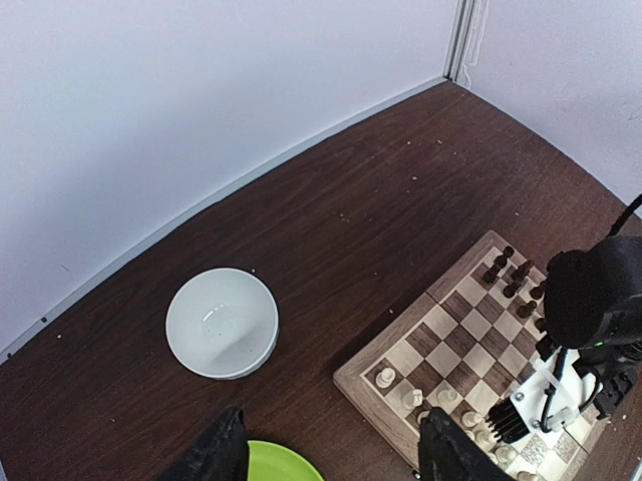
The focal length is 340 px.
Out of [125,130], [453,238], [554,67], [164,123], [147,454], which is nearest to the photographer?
[147,454]

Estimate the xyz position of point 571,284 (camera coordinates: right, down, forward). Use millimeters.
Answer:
(136, 19, 157)

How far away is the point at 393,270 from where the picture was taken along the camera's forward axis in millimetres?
421

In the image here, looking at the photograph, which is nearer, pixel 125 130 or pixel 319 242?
pixel 125 130

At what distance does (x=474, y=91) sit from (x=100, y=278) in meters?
0.872

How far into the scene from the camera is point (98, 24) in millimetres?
233

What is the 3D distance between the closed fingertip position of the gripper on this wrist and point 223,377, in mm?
232

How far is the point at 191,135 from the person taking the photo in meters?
0.413

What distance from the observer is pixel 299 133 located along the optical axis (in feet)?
1.807

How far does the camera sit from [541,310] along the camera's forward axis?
0.360m

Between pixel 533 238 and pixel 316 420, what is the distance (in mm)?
394

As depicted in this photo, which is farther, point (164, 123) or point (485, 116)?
point (485, 116)

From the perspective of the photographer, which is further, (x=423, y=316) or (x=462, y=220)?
(x=462, y=220)

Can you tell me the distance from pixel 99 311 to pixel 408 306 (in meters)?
0.407

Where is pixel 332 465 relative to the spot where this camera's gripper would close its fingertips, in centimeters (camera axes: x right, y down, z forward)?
(0.1, 16.8, 20.6)

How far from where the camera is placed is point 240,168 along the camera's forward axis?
51.4cm

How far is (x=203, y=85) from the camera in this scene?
373 mm

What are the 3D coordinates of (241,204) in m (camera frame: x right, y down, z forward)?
(-0.131, -0.066, 0.482)

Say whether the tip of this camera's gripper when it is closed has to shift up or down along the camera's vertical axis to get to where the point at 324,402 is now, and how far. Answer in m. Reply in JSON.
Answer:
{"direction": "down", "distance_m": 0.109}

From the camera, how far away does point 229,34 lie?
34.6 centimetres

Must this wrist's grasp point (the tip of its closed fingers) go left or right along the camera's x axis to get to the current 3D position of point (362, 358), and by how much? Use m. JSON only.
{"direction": "right", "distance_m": 0.032}

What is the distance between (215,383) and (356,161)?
1.256ft

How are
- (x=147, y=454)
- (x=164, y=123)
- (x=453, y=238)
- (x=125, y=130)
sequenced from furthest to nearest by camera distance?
(x=453, y=238) → (x=164, y=123) → (x=125, y=130) → (x=147, y=454)

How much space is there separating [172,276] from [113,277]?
9.9 cm

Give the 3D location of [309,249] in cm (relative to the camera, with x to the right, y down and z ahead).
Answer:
(-2.7, -0.1, 43.9)

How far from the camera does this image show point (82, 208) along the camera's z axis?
0.356 meters

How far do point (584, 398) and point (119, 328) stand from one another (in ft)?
1.659
